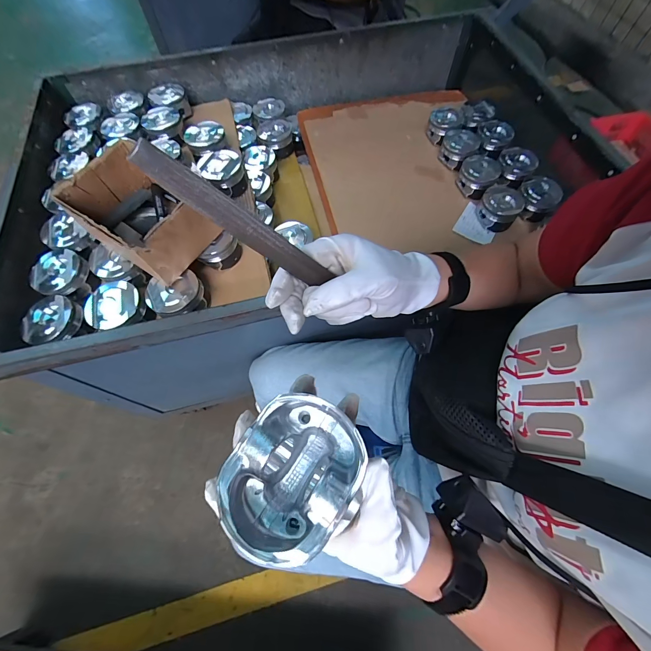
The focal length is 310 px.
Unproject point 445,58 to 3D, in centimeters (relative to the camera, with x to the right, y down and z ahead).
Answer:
(32.4, -71.7, 83.7)

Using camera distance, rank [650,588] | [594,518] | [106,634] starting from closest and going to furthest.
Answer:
[650,588] < [594,518] < [106,634]

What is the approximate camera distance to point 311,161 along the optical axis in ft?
2.564

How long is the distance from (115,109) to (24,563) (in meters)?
1.225

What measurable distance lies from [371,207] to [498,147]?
345mm

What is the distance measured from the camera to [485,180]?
682 mm

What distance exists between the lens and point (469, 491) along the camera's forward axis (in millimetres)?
264

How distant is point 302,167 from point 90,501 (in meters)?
1.135

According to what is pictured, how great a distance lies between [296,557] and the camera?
158mm

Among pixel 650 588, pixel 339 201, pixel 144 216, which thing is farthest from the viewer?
pixel 339 201

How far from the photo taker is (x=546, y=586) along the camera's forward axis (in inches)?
11.08

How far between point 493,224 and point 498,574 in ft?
2.022

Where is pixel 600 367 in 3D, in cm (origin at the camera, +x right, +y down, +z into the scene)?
(18.9, 2.8, 21.4)

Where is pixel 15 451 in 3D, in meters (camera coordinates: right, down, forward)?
(-1.002, 0.407, 1.006)

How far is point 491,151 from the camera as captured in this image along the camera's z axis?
0.733 metres

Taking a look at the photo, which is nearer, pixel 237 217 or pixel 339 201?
pixel 237 217

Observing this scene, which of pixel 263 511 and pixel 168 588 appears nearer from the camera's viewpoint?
pixel 263 511

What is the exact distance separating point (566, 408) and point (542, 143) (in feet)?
5.887

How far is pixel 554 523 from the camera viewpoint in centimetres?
21.5

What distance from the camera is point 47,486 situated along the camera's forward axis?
0.957 metres

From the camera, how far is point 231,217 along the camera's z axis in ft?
0.620

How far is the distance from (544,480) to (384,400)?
0.298 meters

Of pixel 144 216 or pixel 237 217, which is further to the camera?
pixel 144 216
